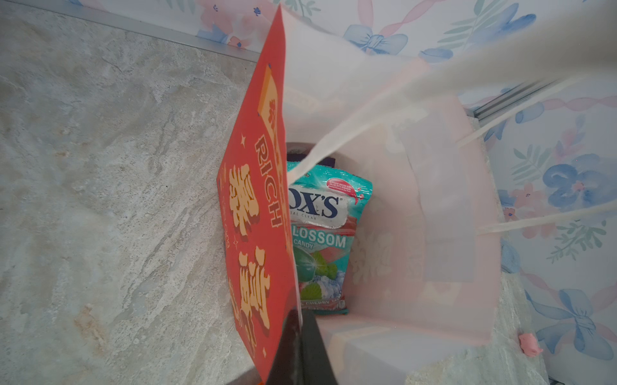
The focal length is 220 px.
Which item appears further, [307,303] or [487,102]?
[487,102]

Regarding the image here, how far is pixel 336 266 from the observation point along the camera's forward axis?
0.20 metres

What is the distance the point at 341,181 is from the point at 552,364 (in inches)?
32.88

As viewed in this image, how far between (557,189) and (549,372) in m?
0.45

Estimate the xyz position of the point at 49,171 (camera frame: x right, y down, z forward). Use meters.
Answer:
(-0.311, -0.030, 0.263)

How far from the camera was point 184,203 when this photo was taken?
0.31m

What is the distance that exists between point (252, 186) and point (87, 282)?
0.912 ft

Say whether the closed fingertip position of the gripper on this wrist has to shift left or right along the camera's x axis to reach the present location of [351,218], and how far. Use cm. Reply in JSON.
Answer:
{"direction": "right", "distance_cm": 4.6}

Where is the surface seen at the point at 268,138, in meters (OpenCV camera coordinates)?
(-0.016, -0.025, 0.098)

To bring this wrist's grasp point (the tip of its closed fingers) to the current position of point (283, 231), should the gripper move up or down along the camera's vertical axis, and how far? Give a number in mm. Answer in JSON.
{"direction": "up", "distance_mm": 37}

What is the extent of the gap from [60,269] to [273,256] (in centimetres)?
30.5

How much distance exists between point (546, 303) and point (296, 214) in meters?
0.81

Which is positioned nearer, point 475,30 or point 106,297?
point 106,297

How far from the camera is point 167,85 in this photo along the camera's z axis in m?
0.34

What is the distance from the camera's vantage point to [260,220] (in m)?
0.12

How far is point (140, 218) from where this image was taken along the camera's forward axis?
11.33 inches

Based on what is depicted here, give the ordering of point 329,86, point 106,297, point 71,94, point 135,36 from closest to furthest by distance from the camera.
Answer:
point 329,86 → point 106,297 → point 71,94 → point 135,36

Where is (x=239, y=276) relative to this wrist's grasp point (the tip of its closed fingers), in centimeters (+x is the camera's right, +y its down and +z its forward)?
(-5.5, 1.3, 9.2)

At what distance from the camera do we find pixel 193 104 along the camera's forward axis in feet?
1.14

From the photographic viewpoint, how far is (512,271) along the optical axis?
0.55m

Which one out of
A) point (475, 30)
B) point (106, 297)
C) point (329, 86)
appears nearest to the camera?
point (329, 86)

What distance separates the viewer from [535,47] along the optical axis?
40.8 centimetres

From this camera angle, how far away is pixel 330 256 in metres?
0.20

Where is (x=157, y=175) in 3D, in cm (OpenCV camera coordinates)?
(-20.7, -2.8, 30.7)

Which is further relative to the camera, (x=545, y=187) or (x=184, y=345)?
(x=545, y=187)

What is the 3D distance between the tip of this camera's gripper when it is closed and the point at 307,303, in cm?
12.1

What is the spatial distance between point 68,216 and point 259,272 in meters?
0.29
